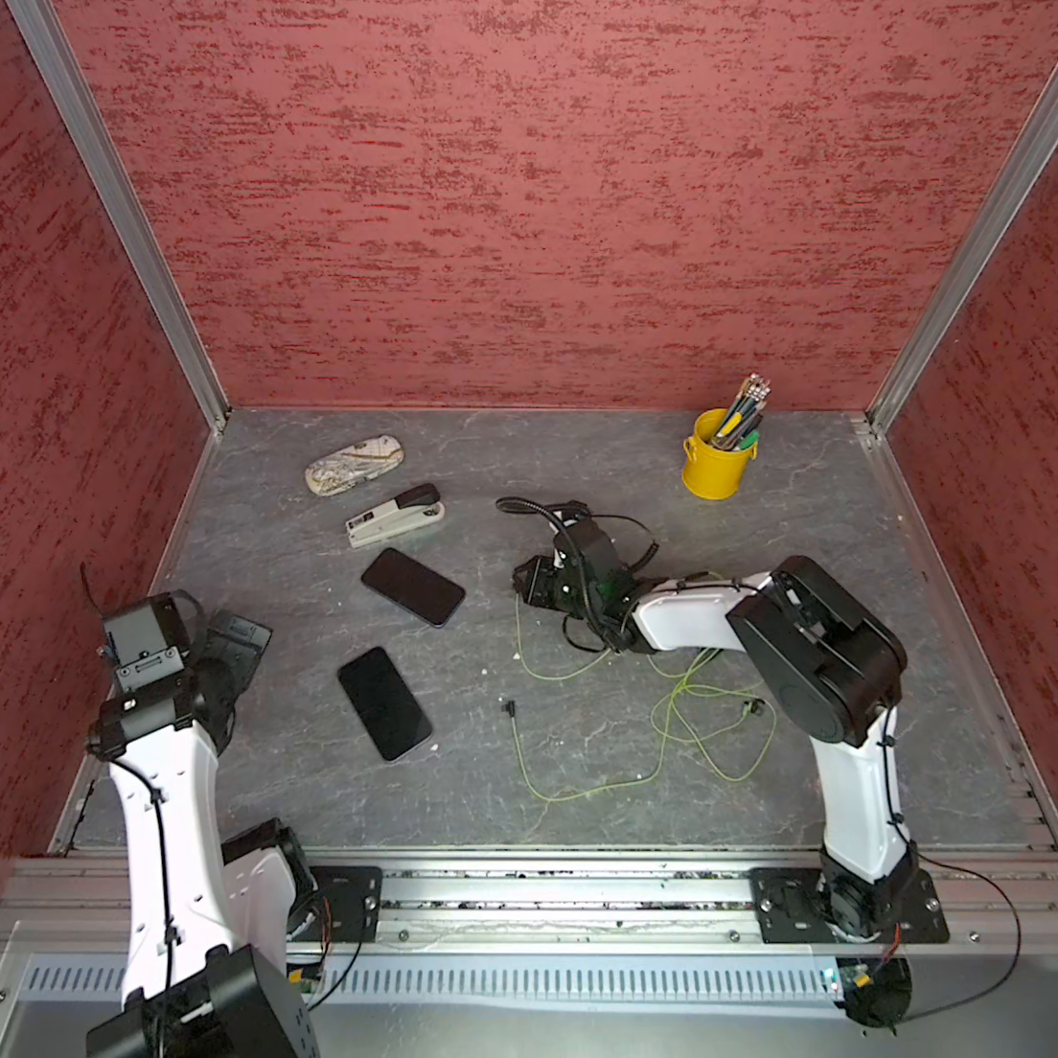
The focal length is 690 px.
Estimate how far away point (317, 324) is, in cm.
112.1
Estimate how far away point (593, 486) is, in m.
1.14
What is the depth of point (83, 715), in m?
0.91
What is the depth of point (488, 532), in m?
1.08
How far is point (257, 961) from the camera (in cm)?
41.0
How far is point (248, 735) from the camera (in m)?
0.88
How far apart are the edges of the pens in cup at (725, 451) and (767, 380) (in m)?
0.12
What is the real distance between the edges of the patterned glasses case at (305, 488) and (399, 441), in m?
0.17
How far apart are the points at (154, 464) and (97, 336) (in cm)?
22.8
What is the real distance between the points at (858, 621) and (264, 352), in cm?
99.2
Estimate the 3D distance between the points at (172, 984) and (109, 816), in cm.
52.0
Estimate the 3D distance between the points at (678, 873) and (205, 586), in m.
0.74
